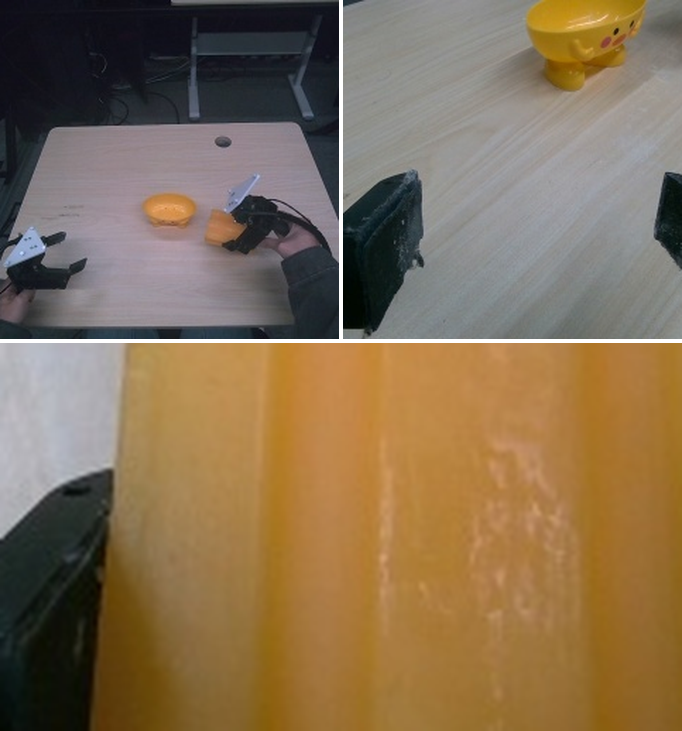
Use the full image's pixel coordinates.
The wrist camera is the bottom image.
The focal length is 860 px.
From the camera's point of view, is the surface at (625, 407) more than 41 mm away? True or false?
true
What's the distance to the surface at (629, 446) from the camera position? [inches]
It's roughly 3.0 in from the lens.
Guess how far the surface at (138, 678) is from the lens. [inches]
The camera is 3.0 in from the surface at (138, 678).
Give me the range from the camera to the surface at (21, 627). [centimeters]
The camera is 6.6 cm from the surface at (21, 627).
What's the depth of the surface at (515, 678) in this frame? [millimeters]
Approximately 73 mm.
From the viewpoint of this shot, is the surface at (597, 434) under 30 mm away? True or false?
false
